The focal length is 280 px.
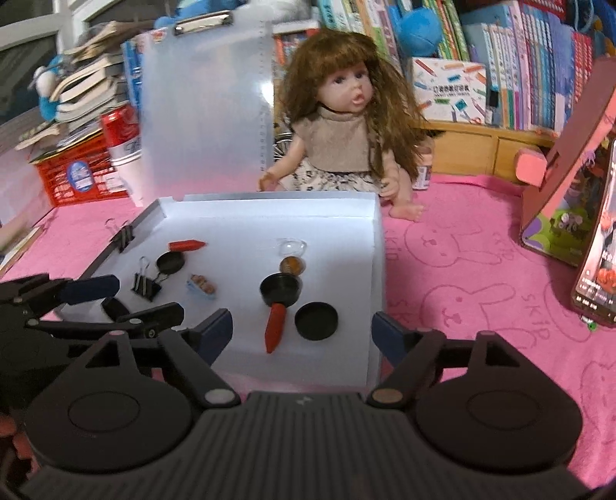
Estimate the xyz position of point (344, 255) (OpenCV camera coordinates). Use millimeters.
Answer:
(39, 10, 280)

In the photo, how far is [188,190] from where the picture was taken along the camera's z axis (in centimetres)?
40.8

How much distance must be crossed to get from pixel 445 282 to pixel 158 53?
519 millimetres

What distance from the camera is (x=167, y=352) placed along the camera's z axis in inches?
2.83

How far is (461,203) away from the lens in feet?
1.136

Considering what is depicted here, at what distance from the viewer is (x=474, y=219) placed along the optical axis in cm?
31.4

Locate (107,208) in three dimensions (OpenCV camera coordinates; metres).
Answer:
(-0.384, -0.071, 0.463)

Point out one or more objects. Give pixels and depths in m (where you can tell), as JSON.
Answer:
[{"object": "white shallow tray", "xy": [375, 246]}, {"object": "black binder clip", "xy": [145, 283], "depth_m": 0.252}, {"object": "clear dome", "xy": [292, 246]}, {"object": "phone", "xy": [601, 269]}, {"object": "black round lid", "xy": [317, 321], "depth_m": 0.215}, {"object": "small blue toy", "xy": [201, 285], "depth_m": 0.251}]

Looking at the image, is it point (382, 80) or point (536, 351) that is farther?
point (382, 80)

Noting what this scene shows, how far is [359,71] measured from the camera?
0.281 m

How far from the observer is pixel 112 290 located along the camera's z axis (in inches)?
7.88

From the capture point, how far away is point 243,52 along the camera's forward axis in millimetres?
347

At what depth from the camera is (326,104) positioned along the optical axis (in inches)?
12.14

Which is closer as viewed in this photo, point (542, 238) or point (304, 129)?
point (542, 238)

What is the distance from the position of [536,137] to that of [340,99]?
1.106ft

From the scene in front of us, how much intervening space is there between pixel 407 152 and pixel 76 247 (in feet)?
1.686

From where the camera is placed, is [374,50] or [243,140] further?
[243,140]

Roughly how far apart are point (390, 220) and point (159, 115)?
0.378 metres
